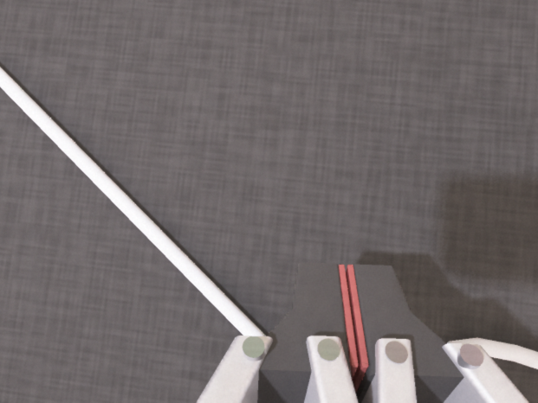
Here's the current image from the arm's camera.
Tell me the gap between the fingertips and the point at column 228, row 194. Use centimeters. About 6.0 cm
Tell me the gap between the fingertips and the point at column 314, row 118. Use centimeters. About 6.8 cm
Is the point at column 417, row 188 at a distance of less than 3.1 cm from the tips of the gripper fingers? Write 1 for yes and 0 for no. 0
